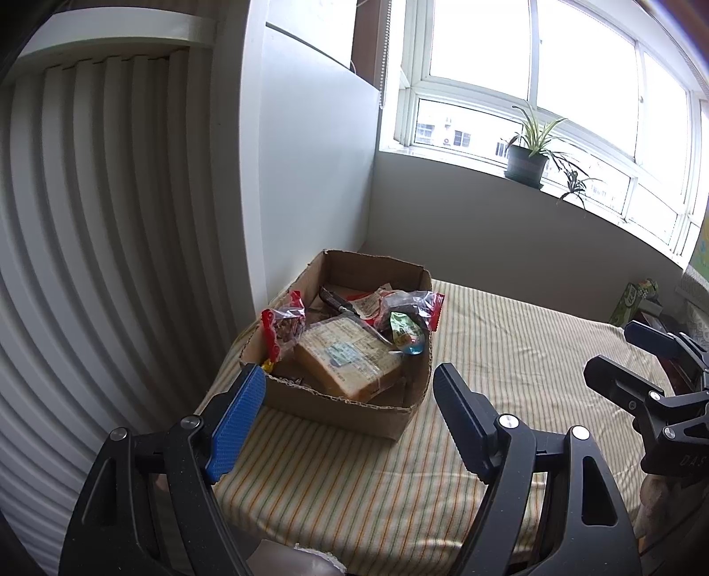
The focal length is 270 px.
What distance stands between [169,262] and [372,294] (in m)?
0.300

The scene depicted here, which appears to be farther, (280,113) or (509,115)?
(509,115)

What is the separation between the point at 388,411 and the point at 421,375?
6.6cm

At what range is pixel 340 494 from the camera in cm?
18.5

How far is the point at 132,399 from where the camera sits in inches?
10.96

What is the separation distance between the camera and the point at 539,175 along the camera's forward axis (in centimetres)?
65.5

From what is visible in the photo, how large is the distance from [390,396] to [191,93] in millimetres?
391

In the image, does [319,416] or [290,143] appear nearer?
[319,416]

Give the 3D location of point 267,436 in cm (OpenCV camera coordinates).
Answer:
(-7.8, 13.5, 22.7)

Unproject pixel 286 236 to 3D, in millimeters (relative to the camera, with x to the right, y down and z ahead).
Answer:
(-92, -85, 384)

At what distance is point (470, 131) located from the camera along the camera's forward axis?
1.240 metres

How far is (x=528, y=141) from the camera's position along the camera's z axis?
0.613m

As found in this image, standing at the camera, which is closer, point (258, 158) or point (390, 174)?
point (258, 158)

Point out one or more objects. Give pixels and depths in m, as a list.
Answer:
- open cardboard box (355, 410): 0.204 m
- green pouch (405, 336): 0.269 m
- wrapped bread loaf (348, 357): 0.270 m

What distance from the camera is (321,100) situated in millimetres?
355

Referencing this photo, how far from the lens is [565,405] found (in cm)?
25.7

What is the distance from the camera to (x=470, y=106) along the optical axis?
1.136 metres

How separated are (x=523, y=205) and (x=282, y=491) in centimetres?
92.1
